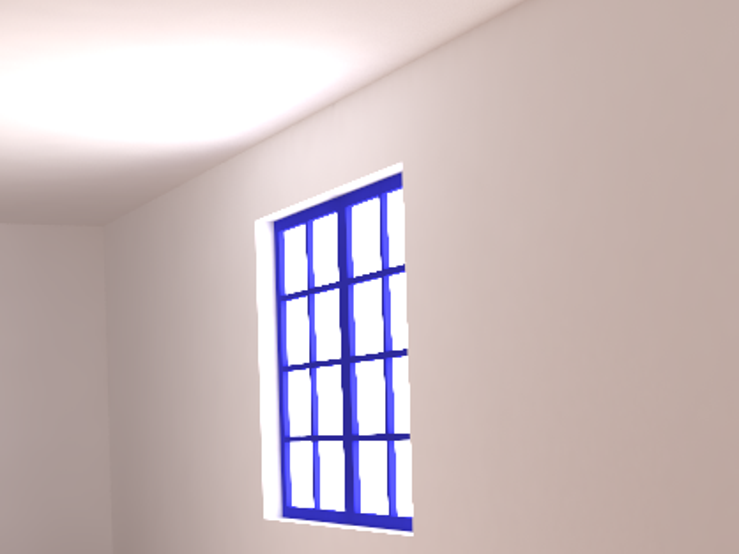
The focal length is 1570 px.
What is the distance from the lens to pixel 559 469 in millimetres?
4922

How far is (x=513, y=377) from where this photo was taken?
5.21 metres

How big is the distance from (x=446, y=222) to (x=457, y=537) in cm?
114

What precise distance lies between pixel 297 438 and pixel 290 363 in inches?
17.1

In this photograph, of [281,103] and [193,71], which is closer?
[193,71]

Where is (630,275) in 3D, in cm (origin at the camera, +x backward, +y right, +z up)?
(-457, 76, 1)

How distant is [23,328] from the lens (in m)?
10.1

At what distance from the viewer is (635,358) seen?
4530 millimetres

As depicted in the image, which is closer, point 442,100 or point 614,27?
point 614,27

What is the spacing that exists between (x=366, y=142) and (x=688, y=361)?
7.92 feet

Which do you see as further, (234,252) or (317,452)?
(234,252)

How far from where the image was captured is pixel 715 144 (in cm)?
420

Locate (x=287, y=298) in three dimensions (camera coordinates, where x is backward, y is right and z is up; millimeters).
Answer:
(-7509, -388, -104)

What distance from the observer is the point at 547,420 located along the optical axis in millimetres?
5002

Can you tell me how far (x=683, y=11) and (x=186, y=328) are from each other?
4828mm

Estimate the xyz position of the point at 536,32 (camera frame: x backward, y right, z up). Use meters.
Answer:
(-5.12, 0.54, 0.78)

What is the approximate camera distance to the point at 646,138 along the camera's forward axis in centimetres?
451

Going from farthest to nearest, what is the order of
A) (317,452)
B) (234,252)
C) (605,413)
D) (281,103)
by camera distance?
(234,252), (317,452), (281,103), (605,413)

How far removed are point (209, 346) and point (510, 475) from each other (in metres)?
3.36

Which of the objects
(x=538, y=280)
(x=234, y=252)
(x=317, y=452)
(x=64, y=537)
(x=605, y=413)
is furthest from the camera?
(x=64, y=537)

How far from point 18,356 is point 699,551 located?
6.68 meters

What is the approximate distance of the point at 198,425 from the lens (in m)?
8.47

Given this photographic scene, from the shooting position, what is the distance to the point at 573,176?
4.88 metres
